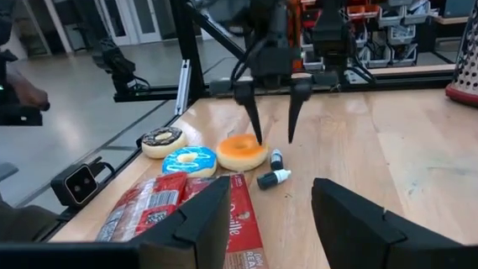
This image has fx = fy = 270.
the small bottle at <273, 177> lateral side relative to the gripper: Right
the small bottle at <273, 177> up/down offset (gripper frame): Down by 12.0 cm
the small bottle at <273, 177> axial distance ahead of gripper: 23.0 cm
